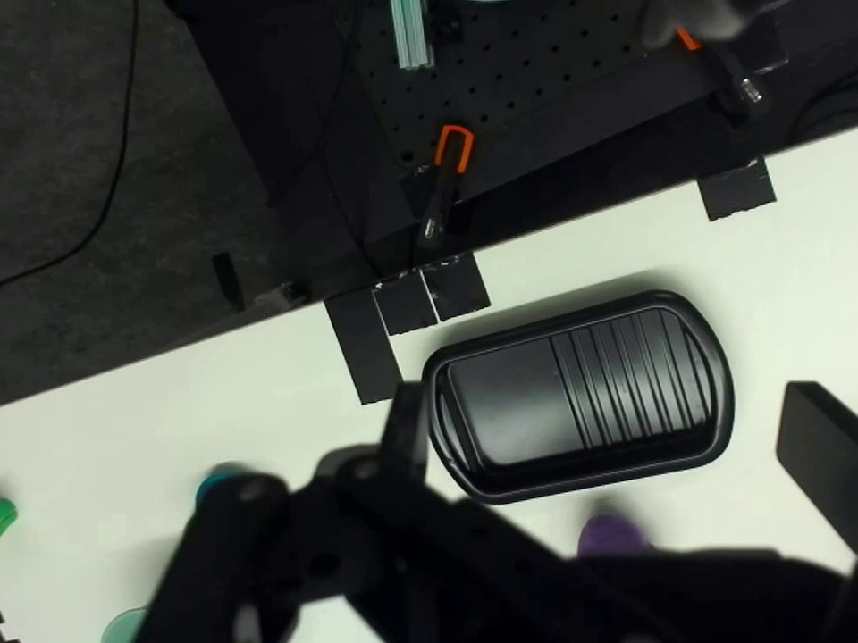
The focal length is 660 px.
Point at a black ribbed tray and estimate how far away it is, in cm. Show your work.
Position in the image: (581, 394)
Edges: (562, 315), (595, 486)
Size in pixels = sqrt((595 - 562)^2 + (486 - 315)^2) = 174 px
True size: about 15.2 cm
Distance from the camera = focal length * true size / size in pixels = 660 * 15.2 / 174 = 57.7 cm
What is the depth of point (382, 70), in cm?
53.4
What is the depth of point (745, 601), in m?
0.087
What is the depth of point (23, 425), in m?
0.752
